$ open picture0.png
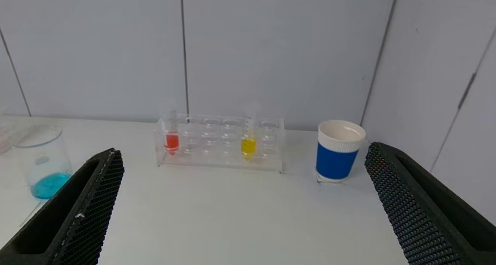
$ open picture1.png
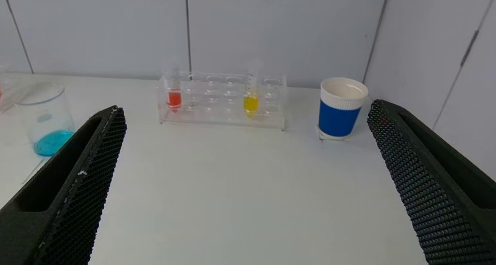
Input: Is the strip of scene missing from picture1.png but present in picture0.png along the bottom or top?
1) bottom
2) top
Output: 2
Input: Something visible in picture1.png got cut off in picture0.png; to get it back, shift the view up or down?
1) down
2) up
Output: 1
